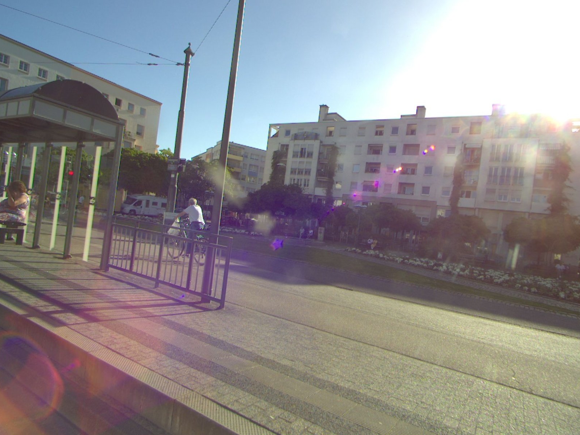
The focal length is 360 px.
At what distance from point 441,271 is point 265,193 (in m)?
23.7

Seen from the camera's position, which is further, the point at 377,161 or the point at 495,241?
the point at 377,161

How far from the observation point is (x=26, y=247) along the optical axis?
26.3 ft

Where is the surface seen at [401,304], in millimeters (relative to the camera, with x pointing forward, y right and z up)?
(8166, 2589, -1946)

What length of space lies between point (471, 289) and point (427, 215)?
40628 mm

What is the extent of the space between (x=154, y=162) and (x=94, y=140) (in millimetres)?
45322

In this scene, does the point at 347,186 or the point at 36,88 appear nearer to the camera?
the point at 36,88

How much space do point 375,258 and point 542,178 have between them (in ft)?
124

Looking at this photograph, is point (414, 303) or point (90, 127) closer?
point (90, 127)

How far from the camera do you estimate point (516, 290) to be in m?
12.7

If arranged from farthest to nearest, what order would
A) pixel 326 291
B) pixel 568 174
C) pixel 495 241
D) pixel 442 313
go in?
pixel 495 241
pixel 568 174
pixel 326 291
pixel 442 313

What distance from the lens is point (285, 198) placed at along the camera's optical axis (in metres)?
39.1

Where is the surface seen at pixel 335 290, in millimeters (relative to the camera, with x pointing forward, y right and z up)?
(8828, 1146, -1760)

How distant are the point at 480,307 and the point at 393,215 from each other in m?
29.8

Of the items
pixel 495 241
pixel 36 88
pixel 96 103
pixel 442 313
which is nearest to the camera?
pixel 36 88

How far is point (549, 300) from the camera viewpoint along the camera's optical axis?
11448 millimetres

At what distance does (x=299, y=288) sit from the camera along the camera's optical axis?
8.29 m

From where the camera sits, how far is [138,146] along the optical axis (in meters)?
59.0

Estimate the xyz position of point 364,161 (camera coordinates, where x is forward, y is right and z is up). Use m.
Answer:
(55.96, 11.69, 8.45)

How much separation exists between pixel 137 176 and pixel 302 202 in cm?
2294

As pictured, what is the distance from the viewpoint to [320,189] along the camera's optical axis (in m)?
59.3

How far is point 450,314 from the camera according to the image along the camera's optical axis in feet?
25.4

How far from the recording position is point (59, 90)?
18.4ft
